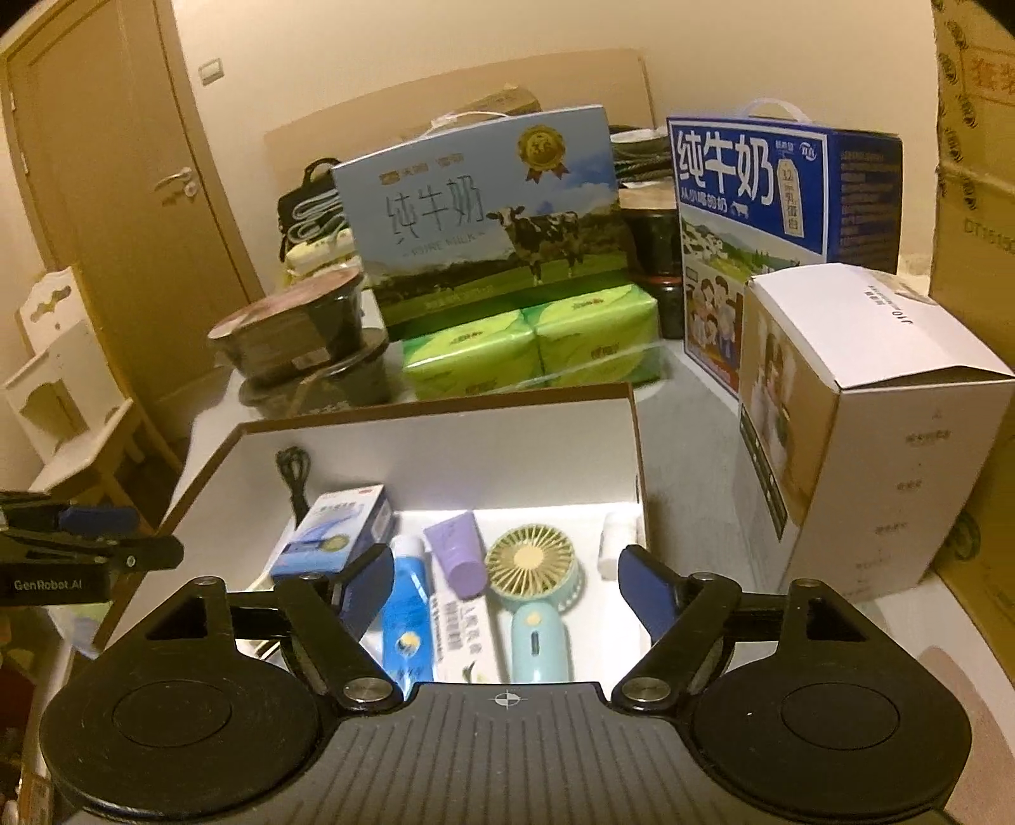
From the purple tube located at 457,553, how far is the small teal fan located at 536,565 (centimeters)? Format: JSON
Answer: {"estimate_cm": 5.5}
How wide must the gripper open to fit around the purple tube located at 457,553 (centimeters)? Format: JSON
Answer: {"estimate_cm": 3.3}
Who's closer to the camera, the white carton located at 857,413 or the blue-white medicine carton located at 340,530? Format: JSON
Answer: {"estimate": "white carton"}
